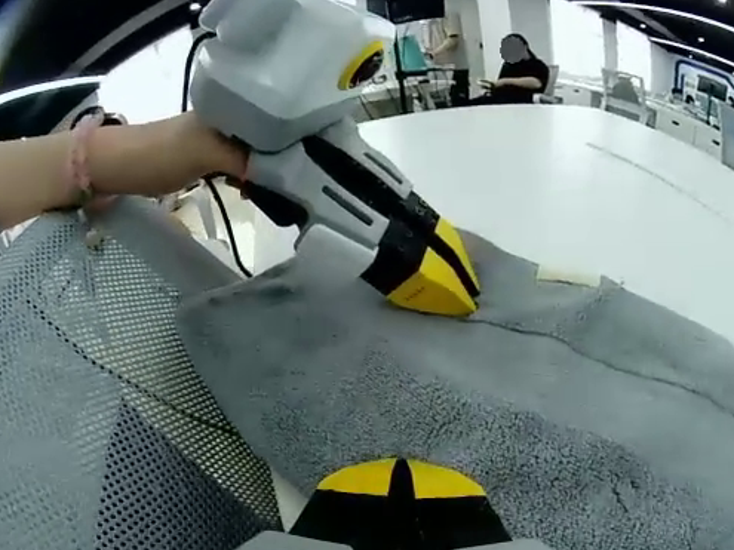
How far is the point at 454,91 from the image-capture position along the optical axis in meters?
1.935

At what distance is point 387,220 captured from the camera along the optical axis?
148 mm

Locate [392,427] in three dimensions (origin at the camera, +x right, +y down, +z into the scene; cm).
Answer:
(1.0, 6.2, 11.7)

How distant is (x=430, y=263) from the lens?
153 mm

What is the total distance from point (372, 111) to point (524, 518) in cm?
218.5

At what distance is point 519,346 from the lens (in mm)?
138

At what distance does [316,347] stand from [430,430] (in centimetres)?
7.0

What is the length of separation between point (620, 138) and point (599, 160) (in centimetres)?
27.7

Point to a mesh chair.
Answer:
[73, 424]

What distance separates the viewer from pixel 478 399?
0.119 metres

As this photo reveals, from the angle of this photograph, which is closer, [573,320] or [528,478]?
[528,478]

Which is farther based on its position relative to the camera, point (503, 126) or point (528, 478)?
point (503, 126)

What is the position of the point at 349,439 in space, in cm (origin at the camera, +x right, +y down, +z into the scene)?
(-0.8, 6.6, 11.5)

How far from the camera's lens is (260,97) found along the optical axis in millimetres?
94

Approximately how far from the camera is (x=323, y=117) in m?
0.124

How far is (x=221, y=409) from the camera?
136 mm

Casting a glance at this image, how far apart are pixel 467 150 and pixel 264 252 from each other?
0.324 meters

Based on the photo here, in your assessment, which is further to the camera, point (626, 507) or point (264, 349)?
point (264, 349)
